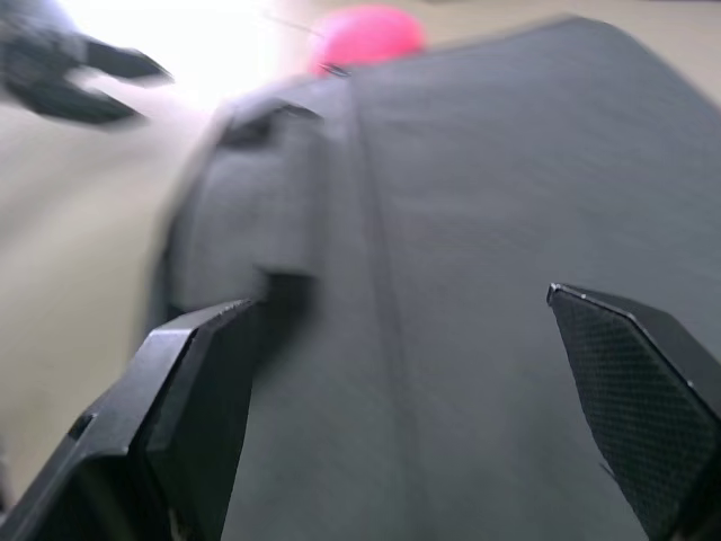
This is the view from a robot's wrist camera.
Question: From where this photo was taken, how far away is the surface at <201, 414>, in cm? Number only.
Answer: 6.6

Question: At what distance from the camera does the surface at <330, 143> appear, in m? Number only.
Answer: 0.271

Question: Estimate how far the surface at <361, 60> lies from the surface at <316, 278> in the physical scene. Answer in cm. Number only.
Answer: 24.4

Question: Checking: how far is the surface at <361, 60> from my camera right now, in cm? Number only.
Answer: 36.6

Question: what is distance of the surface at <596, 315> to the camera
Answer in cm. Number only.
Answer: 8.2

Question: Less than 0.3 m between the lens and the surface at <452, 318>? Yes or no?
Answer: yes

